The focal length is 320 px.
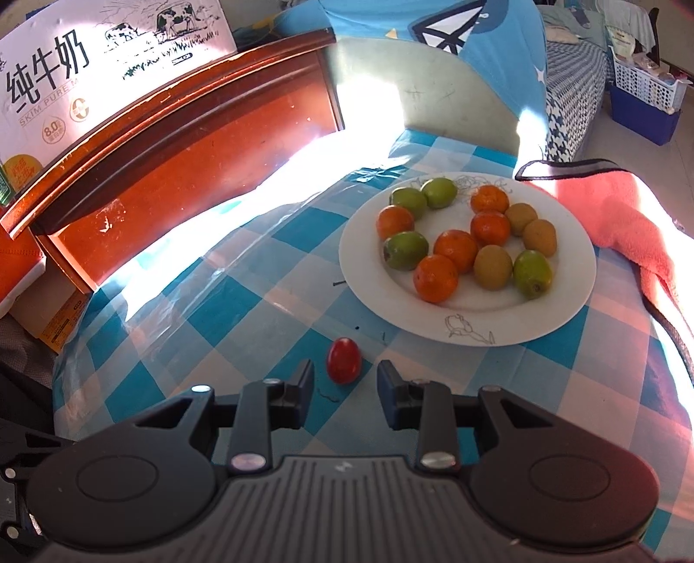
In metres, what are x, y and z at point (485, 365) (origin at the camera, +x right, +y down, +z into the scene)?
(0.085, 0.044, 0.175)

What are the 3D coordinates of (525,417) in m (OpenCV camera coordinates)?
(0.048, 0.033, 0.070)

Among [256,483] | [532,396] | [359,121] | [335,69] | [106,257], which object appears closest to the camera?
[256,483]

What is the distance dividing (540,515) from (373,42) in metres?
0.485

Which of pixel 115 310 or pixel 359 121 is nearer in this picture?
pixel 115 310

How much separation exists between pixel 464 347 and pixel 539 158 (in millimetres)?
299

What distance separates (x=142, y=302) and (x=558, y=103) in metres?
0.586

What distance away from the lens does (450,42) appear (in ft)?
0.904

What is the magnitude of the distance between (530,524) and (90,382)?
1.178ft

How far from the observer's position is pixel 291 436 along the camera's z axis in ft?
0.580

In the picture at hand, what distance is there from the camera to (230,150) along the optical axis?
368mm

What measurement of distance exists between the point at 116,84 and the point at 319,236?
316 mm

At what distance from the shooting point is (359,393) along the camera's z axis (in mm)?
185

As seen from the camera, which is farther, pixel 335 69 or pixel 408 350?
pixel 335 69

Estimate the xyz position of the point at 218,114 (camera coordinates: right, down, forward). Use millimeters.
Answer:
(-151, -216, 330)

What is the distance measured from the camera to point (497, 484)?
4.6cm

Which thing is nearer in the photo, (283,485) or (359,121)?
(283,485)

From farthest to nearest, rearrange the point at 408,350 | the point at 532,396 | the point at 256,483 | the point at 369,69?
the point at 369,69
the point at 408,350
the point at 532,396
the point at 256,483

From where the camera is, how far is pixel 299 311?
0.240m

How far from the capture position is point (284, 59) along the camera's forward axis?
0.340 meters

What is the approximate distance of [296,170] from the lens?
41.6 centimetres

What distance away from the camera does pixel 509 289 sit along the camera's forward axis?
19.8 centimetres

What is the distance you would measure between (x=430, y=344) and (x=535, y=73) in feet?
1.053
